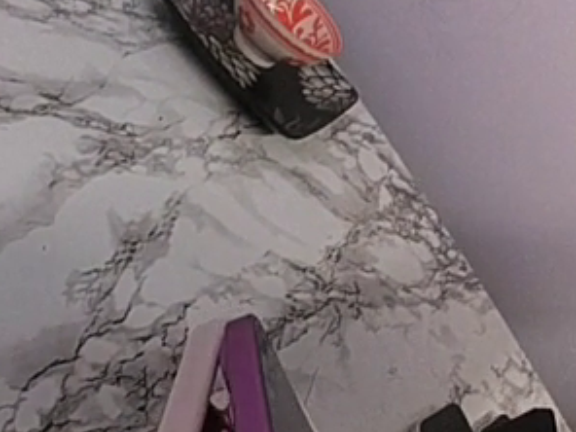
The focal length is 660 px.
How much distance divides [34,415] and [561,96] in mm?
640

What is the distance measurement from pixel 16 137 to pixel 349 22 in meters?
0.575

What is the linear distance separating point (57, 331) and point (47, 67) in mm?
185

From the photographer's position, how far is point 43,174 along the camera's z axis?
0.344 meters

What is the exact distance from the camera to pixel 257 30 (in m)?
0.533

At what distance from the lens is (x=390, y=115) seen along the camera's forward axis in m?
0.809

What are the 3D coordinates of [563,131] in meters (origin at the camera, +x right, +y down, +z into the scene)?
(0.312, -0.094, 0.695)

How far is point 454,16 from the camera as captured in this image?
0.751m

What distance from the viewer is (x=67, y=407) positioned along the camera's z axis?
0.276 metres

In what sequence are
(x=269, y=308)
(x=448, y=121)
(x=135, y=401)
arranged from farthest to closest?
(x=448, y=121)
(x=269, y=308)
(x=135, y=401)

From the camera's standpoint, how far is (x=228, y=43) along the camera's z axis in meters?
0.572

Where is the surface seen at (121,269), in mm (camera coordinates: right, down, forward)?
(-90, 29, 348)

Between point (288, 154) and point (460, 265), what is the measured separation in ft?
0.797

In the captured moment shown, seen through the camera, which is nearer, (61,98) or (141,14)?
(61,98)

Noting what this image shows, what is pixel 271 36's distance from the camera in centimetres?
53.0

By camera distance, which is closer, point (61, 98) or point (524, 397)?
point (61, 98)

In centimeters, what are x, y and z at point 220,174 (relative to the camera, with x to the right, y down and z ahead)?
(-4.8, -3.0, 46.5)

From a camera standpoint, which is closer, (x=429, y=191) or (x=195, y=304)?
(x=195, y=304)

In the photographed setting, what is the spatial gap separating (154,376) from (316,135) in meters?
0.340

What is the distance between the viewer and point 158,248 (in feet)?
1.239

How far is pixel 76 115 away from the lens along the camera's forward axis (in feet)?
1.280

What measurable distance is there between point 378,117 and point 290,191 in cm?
33.8

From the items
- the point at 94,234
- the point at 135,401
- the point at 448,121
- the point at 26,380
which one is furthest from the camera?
the point at 448,121
